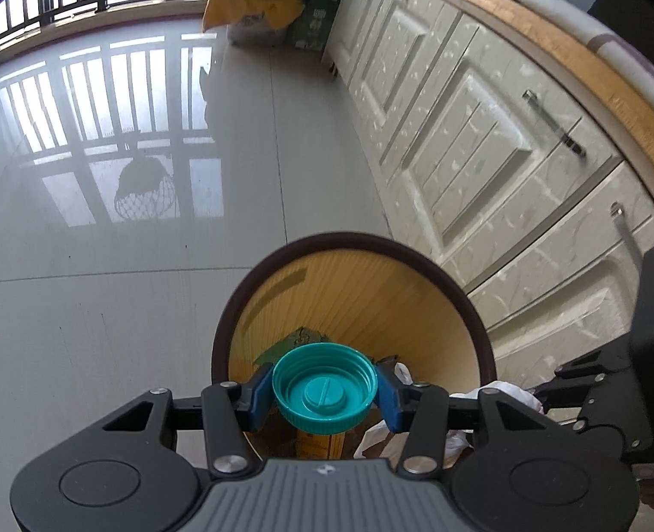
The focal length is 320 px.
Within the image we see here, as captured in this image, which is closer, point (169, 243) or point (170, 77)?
point (169, 243)

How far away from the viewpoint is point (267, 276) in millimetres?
260

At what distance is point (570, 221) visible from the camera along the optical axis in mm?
256

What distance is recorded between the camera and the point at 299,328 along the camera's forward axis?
41.3 centimetres

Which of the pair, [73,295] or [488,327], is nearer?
[488,327]

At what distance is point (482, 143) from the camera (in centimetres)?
37.7

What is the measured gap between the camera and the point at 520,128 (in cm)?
30.8

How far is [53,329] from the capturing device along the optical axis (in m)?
0.40

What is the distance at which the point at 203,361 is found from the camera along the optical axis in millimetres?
452

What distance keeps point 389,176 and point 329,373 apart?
0.56m

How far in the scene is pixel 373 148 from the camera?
2.311 feet

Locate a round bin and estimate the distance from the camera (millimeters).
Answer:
(476, 321), 286 millimeters

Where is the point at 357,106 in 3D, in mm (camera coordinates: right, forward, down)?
(81, 778, -425)

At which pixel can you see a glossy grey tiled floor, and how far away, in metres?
[111, 282], 0.472 metres

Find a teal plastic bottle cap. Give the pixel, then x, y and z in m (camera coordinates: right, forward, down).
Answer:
[324, 389], at (-0.001, 0.138, 0.056)

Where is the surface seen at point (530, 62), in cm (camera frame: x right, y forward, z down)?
(24.0, 26.8, -25.0)

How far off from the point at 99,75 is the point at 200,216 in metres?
0.87

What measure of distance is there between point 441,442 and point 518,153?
37.0cm

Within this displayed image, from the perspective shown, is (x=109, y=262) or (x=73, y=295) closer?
(x=73, y=295)

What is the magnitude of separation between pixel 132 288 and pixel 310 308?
328 millimetres
